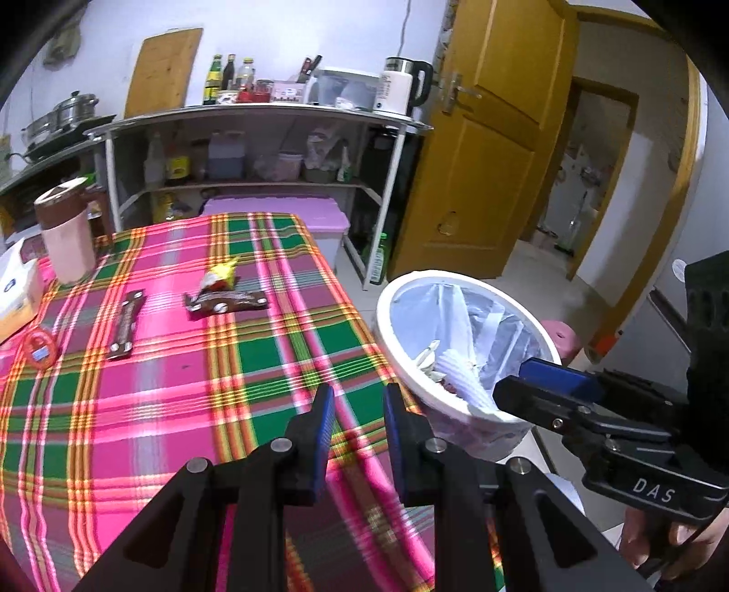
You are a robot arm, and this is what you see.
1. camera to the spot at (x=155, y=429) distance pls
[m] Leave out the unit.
0.154
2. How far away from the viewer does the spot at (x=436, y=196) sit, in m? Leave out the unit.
1.053
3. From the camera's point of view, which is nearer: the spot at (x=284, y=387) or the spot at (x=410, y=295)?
spot at (x=284, y=387)
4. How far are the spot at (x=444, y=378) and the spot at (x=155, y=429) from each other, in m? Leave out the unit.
0.357
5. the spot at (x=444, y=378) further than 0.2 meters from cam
Yes.
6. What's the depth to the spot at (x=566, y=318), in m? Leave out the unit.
1.465
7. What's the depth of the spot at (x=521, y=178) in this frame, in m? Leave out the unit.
1.140
